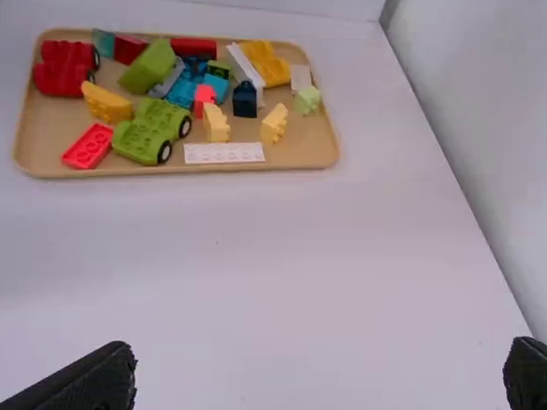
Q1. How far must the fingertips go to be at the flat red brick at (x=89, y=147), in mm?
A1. 444 millimetres.

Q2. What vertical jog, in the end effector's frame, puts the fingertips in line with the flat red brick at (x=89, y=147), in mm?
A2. Down 46 millimetres.

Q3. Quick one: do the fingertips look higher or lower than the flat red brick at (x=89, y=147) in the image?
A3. Lower.

